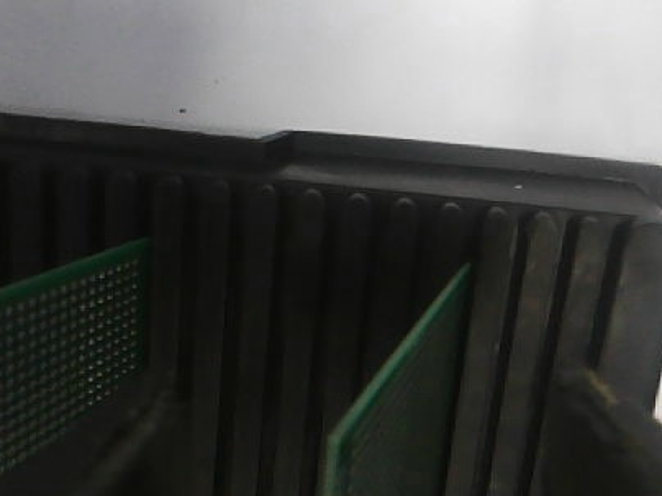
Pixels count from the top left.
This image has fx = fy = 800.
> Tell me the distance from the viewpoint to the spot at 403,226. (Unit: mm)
162
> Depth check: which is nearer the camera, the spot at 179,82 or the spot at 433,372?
spot at 433,372
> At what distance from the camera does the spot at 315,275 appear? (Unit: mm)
166
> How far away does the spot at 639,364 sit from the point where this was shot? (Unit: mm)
167
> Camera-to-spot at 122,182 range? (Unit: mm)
164
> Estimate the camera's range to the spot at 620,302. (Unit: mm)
163
